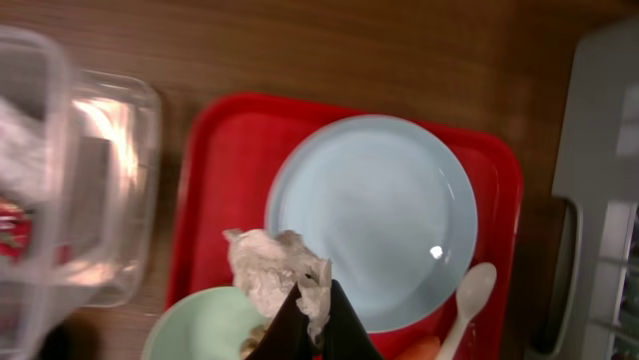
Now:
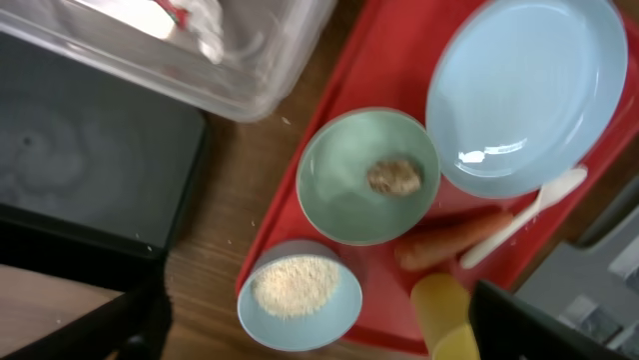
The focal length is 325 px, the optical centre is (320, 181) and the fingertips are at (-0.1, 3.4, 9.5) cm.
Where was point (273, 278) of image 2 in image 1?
out of view
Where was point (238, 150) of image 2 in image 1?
[108, 354]
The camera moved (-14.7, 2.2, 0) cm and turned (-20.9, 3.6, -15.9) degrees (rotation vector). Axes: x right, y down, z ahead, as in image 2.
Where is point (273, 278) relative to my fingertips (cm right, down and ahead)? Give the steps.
Same point in image 1: out of view, so can't triangulate
Depth ≈ 33.1 cm
Right of the camera = (x - centre x) * depth / focal length = (273 - 320) * 33.1 / 325 = -4.8 cm
Down from the camera = (y - centre y) * depth / focal length = (278 - 181) * 33.1 / 325 = 9.9 cm
Offset = (right, down, depth) - fingertips = (-4.8, 9.9, 33.1) - (-0.1, 3.4, 9.5) = (-4.7, 6.5, 23.6) cm
Would the fingertips close on that exact spot? no
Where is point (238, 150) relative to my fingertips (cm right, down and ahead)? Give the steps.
Same point in image 1: (108, 354)
Lens distortion: small
With the camera's turn undone = (108, 354) rotated by (20.9, -3.6, 15.9) degrees = (75, 165)
Shift in x = 75 - 238 = -163 px
Pixels from centre = 75 - 320 = -245 px
Depth = (focal length * move right - pixels from centre * move ahead) / shift = (325 * (-14.7) - (-245) * 0) / (-163) = (-4777.5 - 0) / (-163) = -4777.5 / (-163) = 29.3 cm
Right of the camera = (x - centre x) * depth / focal length = (238 - 320) * 29.3 / 325 = -7.4 cm
Down from the camera = (y - centre y) * depth / focal length = (150 - 181) * 29.3 / 325 = -2.8 cm
Offset = (right, down, depth) - fingertips = (-7.4, -2.8, 29.3) - (-0.1, 3.4, 9.5) = (-7.3, -6.2, 19.8) cm
Would the fingertips close on that exact spot? no
